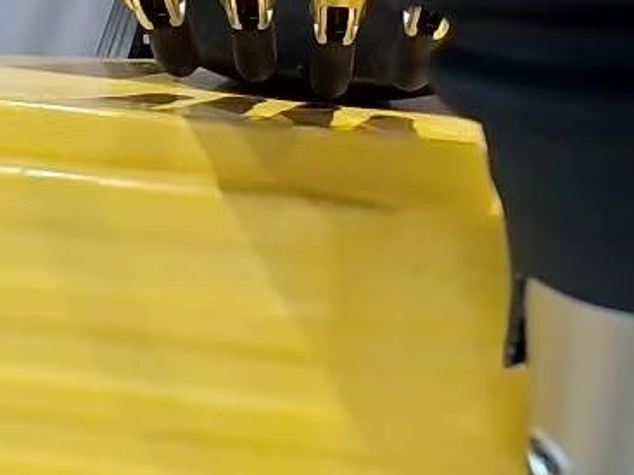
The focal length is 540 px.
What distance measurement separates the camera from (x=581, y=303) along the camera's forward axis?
0.061 m

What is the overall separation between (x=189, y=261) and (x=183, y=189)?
10mm

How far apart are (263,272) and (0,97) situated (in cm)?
4.4

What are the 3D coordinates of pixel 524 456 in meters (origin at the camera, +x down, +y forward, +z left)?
(0.031, 0.081, -0.029)

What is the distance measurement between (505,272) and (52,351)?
0.065 meters

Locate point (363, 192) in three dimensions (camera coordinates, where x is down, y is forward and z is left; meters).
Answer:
(-0.006, 0.071, -0.006)

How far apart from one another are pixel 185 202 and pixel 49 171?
2.0 cm

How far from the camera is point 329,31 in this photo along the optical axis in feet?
0.546

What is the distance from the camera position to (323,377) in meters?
0.077

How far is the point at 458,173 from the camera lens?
2.76 inches

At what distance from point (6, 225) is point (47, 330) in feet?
0.053

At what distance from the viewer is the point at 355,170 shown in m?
0.071

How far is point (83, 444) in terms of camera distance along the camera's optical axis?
0.264ft

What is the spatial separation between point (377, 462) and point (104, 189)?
0.179 feet

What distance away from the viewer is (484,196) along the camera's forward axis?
0.232 feet

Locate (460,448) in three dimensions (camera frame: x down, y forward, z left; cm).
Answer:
(3.0, 8.1, -2.0)

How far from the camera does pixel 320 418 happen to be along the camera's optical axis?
7.8cm

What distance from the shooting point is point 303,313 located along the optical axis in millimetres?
75
